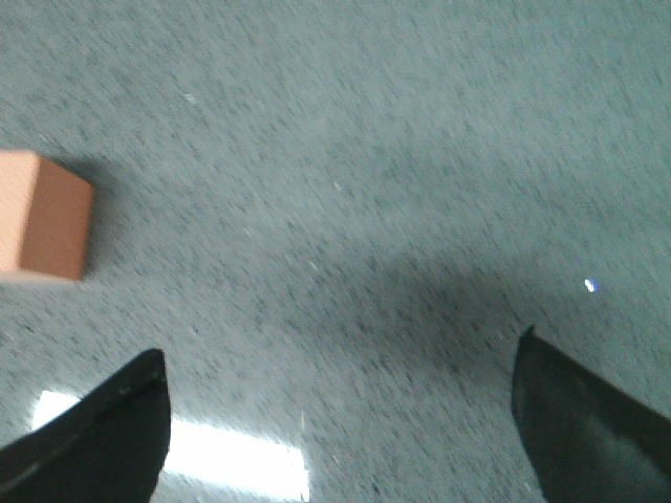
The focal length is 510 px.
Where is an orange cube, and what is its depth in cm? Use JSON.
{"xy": [45, 199], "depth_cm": 26.5}
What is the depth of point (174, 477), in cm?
28.6
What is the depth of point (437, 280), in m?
0.31
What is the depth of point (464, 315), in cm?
30.6
